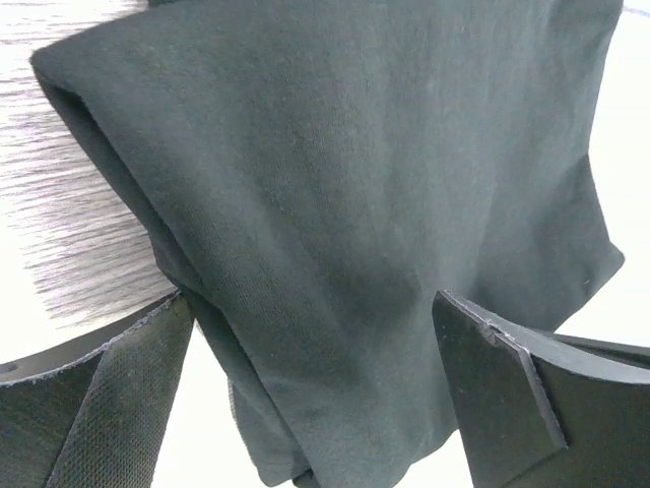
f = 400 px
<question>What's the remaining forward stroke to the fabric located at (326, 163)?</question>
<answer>3 cm in the pointing direction.</answer>
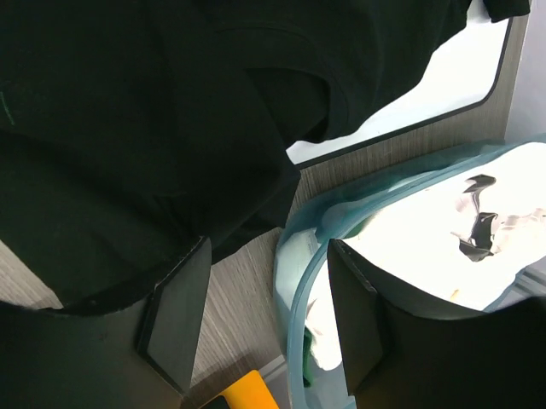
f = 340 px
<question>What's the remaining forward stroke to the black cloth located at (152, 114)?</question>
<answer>7 cm in the pointing direction.</answer>
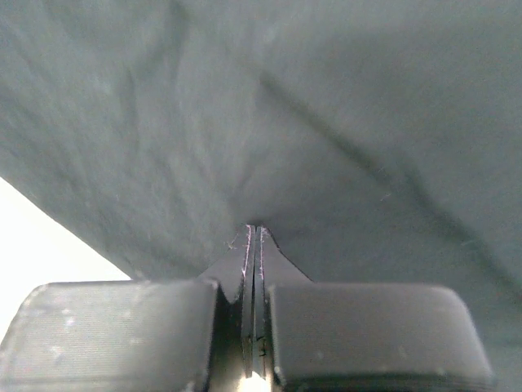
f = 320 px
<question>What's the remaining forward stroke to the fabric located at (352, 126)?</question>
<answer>3 cm in the pointing direction.</answer>
